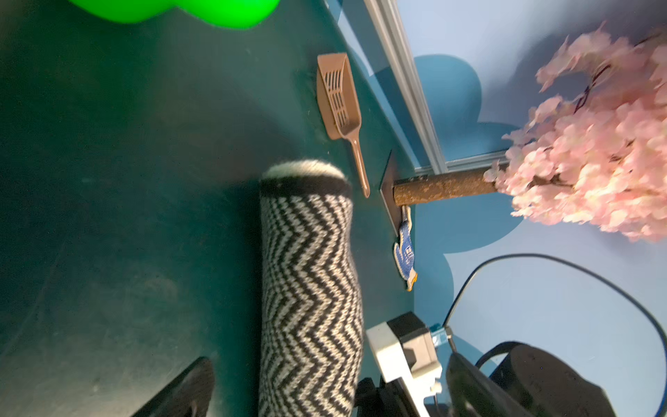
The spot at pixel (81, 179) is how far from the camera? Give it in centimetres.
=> ~12.4 centimetres
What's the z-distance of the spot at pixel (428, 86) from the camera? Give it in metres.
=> ~0.455 metres
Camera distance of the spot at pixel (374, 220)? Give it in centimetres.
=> ~44.6 centimetres
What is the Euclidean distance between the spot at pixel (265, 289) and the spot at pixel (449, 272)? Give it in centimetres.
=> ~64.6 centimetres
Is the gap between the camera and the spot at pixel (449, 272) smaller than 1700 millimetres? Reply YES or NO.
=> YES
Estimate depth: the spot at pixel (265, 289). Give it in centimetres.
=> ~19.0 centimetres
